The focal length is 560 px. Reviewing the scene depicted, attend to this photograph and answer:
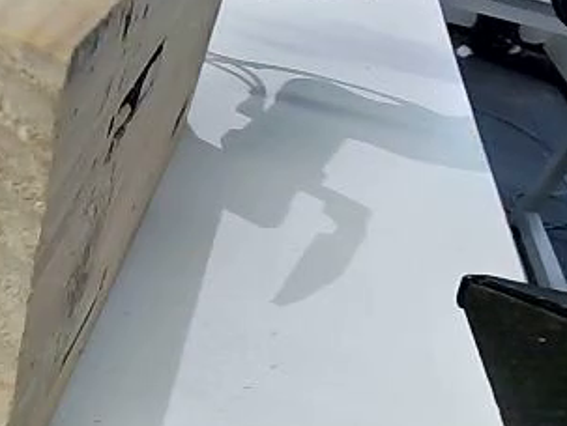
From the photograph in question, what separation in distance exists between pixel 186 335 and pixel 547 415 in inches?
5.80

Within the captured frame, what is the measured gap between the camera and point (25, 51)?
7.9 cm

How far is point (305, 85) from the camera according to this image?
404mm

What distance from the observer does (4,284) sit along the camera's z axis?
3.75 inches

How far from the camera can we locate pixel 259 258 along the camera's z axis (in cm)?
25.3

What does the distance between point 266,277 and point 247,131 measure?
116 millimetres

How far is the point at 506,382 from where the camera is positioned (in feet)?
0.293

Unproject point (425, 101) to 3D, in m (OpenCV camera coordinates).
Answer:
(0.101, -0.080, 0.438)

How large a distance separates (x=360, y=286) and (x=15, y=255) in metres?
0.188

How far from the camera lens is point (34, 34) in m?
0.082

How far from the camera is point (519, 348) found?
87 mm

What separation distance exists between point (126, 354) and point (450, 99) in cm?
34.3

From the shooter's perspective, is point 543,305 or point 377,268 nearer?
point 543,305

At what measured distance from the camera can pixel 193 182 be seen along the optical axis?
281 mm

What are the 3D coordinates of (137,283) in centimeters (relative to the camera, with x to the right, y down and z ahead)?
(-5.8, 2.8, 21.9)

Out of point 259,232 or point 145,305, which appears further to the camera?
point 259,232

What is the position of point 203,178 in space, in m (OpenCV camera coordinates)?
(-0.041, -0.017, 0.286)

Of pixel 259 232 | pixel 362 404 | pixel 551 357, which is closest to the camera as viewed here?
pixel 551 357

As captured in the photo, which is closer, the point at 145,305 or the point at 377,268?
the point at 145,305

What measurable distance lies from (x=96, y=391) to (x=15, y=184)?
0.376ft

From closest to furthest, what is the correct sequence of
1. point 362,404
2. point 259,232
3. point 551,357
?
point 551,357
point 362,404
point 259,232

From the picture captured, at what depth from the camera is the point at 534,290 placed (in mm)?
89
